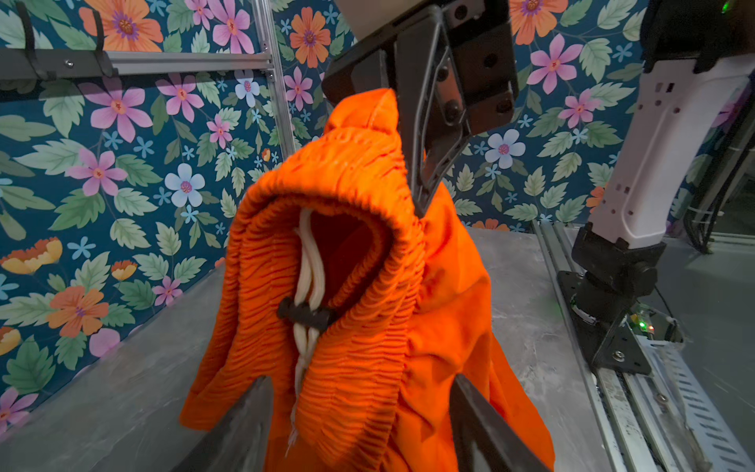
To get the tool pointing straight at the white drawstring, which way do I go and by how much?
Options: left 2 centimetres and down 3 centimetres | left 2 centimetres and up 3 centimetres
left 2 centimetres and up 3 centimetres
